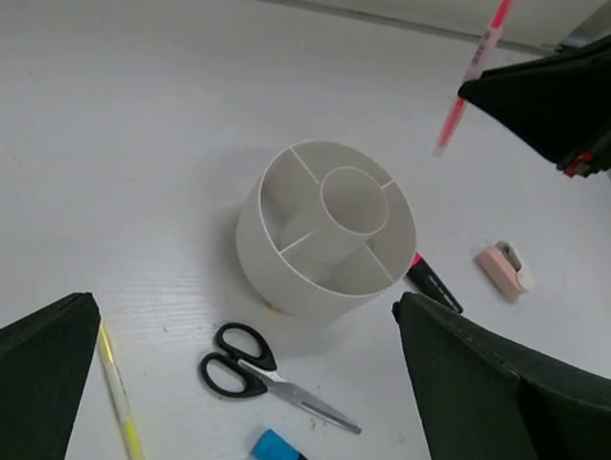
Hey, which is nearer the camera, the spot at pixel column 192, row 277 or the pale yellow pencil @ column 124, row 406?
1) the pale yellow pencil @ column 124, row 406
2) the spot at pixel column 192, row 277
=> 1)
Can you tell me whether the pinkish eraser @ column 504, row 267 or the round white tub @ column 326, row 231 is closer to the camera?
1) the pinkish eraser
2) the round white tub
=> 2)
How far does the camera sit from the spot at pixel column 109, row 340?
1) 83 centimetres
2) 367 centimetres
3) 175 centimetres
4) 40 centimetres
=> 4)
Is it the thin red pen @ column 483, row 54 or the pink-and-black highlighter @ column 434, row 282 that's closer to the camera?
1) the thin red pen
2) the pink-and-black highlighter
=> 1)
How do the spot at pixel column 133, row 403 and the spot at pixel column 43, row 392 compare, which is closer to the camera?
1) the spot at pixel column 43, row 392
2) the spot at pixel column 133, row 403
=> 1)
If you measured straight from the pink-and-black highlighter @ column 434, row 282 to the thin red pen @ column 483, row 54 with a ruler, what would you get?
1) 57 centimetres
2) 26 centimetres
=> 2)
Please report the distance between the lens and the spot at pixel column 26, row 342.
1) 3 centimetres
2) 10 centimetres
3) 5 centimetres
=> 2)
